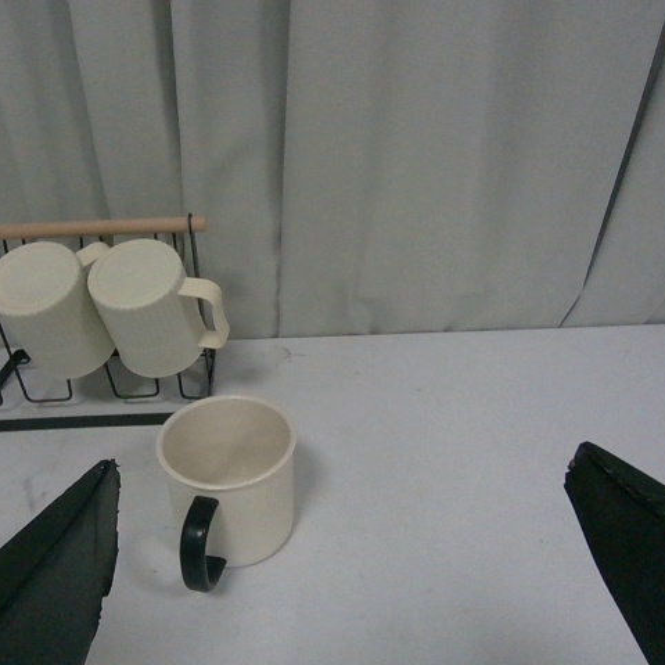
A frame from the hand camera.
Query: how far forward must the claw go to be level with the cup at (225, 449)
Give it in millimeters.
Result: 255
Query: how far forward must the claw go to be level with the small white mug at (36, 284)
Give it in millimeters.
Result: 309
Query: Which way is the cup at (225, 449) from the gripper, left or right?
Result: left
Query: right shift needed to reach the small white mug at (36, 284)?
Result: No.
